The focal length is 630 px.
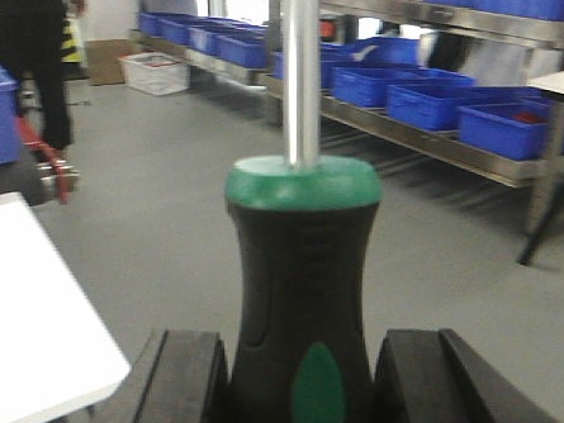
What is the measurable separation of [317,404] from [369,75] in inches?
134.08

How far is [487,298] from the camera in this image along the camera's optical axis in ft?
7.11

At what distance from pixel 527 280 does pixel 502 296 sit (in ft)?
0.52

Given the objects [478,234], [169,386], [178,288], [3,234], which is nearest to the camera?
[169,386]

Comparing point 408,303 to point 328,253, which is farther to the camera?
point 408,303

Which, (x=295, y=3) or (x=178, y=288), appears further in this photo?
(x=178, y=288)

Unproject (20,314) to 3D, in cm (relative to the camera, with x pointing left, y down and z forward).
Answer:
(36.8, 14.6, 90.7)

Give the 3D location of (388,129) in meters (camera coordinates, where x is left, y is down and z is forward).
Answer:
(-0.496, -0.381, 2.904)

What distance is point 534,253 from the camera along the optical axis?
2.32m

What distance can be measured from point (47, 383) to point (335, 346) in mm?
757

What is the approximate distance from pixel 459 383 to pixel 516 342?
6.597ft

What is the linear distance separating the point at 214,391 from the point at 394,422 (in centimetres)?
2.8

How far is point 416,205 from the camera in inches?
112.22

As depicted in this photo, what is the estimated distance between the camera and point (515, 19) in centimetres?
220.0

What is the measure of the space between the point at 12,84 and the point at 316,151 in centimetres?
119.9

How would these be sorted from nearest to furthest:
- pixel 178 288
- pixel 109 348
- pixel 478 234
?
1. pixel 109 348
2. pixel 178 288
3. pixel 478 234

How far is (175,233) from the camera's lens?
8.639 ft

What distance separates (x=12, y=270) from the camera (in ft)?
3.32

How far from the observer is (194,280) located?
2299mm

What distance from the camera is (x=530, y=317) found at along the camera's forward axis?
6.762 ft

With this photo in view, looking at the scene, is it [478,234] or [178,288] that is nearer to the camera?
[178,288]

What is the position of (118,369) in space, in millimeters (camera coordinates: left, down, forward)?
(202, 196, 790)

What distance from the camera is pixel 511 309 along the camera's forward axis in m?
2.10
